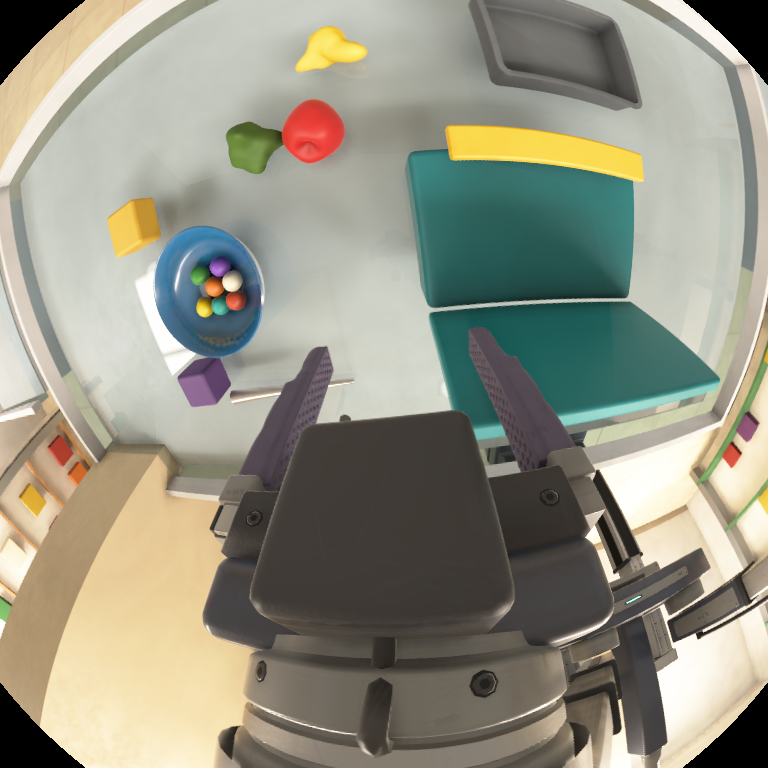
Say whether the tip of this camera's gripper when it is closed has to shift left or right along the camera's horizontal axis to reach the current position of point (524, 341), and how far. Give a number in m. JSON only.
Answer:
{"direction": "right", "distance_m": 0.105}

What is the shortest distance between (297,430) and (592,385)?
184 millimetres

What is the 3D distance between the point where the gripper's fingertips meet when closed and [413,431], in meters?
0.124

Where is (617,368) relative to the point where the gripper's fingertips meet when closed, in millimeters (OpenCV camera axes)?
(167, 8, 5)

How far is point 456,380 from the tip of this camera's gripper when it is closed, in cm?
5.0

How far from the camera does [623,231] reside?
21.6cm

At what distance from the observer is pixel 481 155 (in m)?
0.167

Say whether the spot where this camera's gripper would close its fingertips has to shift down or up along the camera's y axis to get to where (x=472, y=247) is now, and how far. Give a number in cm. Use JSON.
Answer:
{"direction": "up", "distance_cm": 10.9}

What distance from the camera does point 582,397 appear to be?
0.517 ft

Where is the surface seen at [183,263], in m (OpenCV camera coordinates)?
(-0.281, -0.169, 0.320)

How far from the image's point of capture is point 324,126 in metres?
0.205

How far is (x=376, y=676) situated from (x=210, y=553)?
38.03 inches

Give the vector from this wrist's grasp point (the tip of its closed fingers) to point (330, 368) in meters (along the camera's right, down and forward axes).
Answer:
(-0.040, 0.011, 0.001)

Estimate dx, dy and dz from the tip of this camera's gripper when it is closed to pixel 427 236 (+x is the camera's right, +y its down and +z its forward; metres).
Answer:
(0.031, -0.116, 0.078)

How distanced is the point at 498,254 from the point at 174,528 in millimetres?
893

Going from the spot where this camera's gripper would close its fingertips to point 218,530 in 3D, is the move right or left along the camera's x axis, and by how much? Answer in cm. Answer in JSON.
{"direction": "left", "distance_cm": 5.5}

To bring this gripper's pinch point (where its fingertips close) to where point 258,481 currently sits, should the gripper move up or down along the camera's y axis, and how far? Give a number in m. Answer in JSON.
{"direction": "down", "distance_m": 0.050}

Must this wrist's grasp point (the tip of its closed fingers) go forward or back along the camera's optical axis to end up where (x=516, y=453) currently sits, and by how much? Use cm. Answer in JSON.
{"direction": "back", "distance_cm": 7.4}

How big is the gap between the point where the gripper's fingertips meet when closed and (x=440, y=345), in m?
0.074

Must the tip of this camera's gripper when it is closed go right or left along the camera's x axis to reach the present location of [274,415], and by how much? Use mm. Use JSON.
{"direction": "left", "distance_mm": 53}
